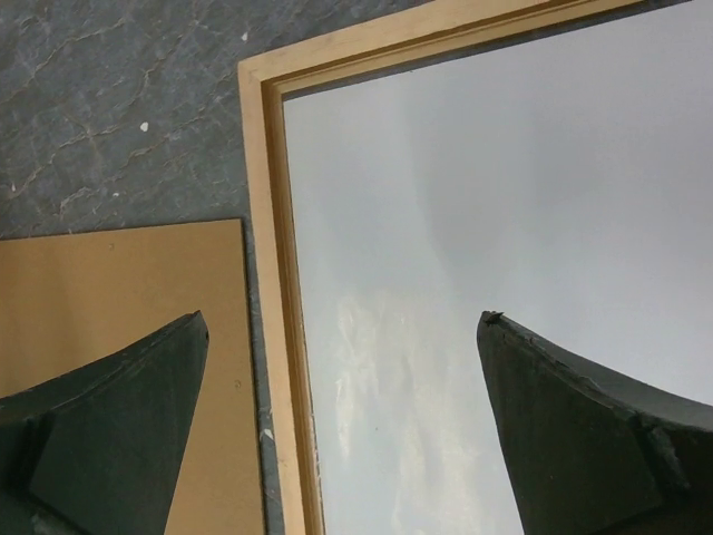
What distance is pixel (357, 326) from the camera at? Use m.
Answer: 0.277 m
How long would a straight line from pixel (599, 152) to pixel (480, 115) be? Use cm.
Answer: 5.8 cm
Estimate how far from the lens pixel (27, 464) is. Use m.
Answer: 0.065 m
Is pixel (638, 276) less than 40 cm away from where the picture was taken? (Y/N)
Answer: Y
